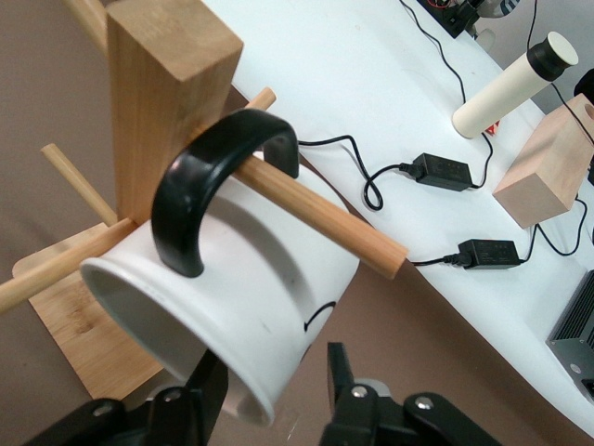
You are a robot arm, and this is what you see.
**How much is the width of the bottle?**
6.4 cm

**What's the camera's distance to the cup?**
12.1 cm

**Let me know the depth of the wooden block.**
63.6 cm

